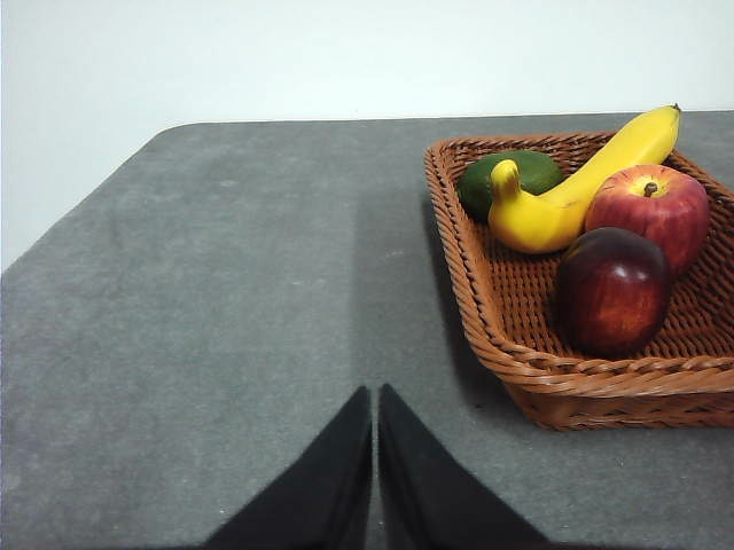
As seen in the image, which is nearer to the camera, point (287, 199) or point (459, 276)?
point (459, 276)

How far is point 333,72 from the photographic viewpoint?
0.670m

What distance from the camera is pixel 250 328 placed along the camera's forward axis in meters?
0.333

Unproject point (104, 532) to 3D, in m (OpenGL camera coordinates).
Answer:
(-0.114, -0.108, -0.220)

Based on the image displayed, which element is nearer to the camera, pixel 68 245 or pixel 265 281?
pixel 265 281

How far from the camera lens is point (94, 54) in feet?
2.136

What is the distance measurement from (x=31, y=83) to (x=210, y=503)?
0.666m

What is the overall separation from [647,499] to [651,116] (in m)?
0.287

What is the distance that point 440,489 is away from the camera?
0.256 ft

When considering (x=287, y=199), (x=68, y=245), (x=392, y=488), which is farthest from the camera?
(x=287, y=199)

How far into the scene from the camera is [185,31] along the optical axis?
0.640 meters

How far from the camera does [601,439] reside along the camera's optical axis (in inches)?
10.05

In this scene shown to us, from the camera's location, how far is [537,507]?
8.91 inches

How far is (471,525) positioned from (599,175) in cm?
35.0

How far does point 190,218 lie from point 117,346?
174 mm

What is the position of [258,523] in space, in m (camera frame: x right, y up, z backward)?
(-0.016, -0.034, -0.071)

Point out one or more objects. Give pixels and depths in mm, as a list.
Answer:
- brown woven wicker basket (539, 369): 210 mm
- dark green rounded fruit (537, 170): 397 mm
- curved yellow banana (574, 187): 370 mm
- brighter red apple (650, 209): 306 mm

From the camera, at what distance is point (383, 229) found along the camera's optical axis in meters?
0.440
